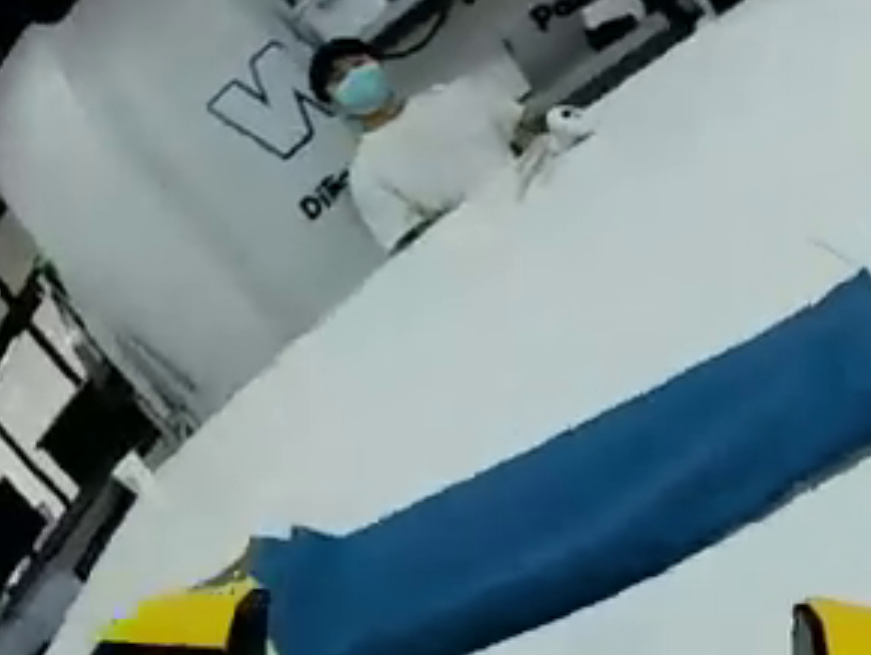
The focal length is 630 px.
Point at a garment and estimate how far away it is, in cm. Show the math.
Location: (424, 160)
Opposite edges: (359, 211), (503, 97)
Apparent span = √((503 - 359)² + (211 - 97)²) = 184 px
Physical span ≈ 49.9 cm
Distance = focal length · physical span / apparent span = 630 · 49.9 / 184 = 170.9 cm
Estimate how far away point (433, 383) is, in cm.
49.4
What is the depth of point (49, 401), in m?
3.394
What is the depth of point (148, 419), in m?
2.681
